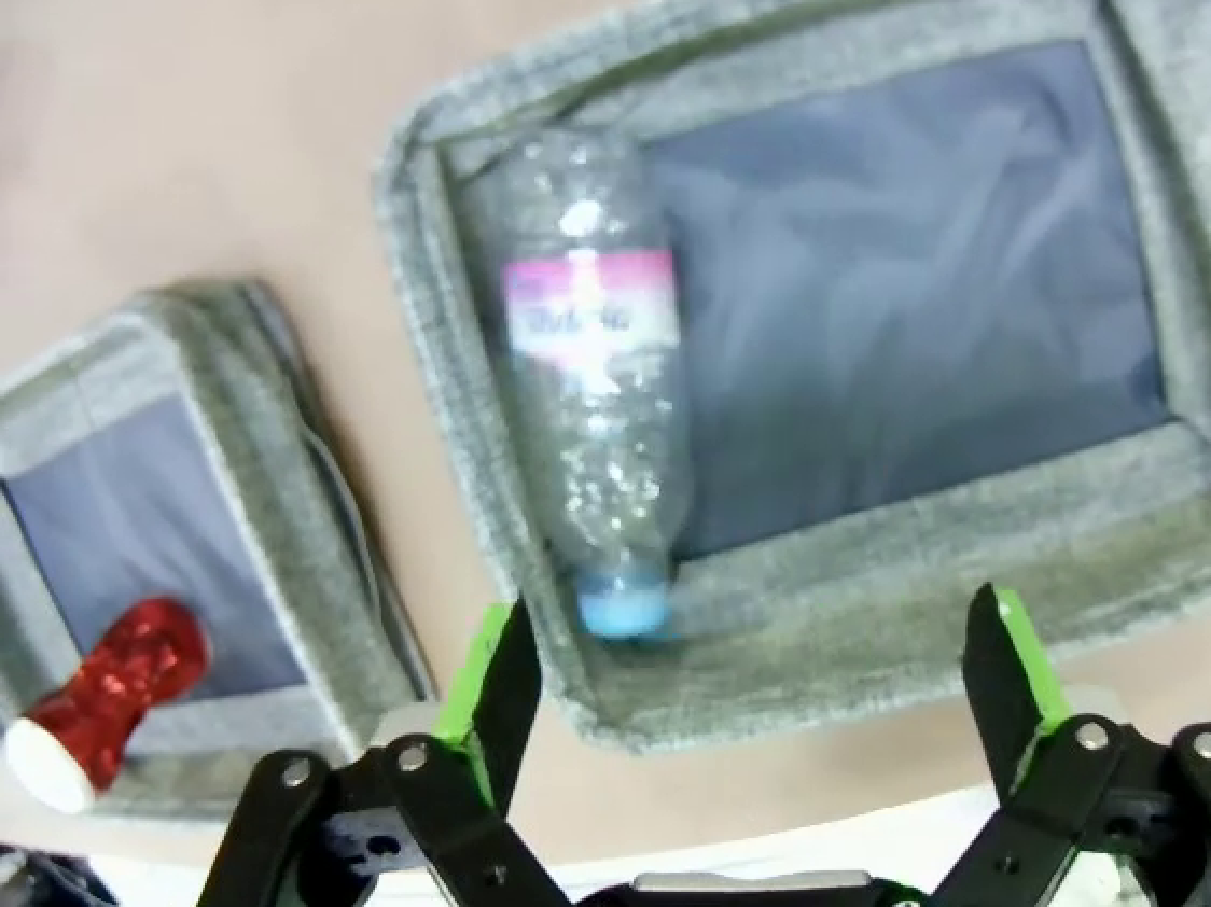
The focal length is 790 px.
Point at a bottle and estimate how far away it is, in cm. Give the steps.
Position in the image: (595, 393)
Edges: (576, 128), (615, 639)
Size in pixels = √((615 − 576)² + (639 − 128)²) = 512 px
Physical size ≈ 18.6 cm
Distance = focal length × physical size ÷ size in pixels = 790 × 18.6 ÷ 512 = 28.7 cm
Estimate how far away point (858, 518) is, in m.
0.30
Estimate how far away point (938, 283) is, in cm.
27.9
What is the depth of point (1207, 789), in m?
0.08
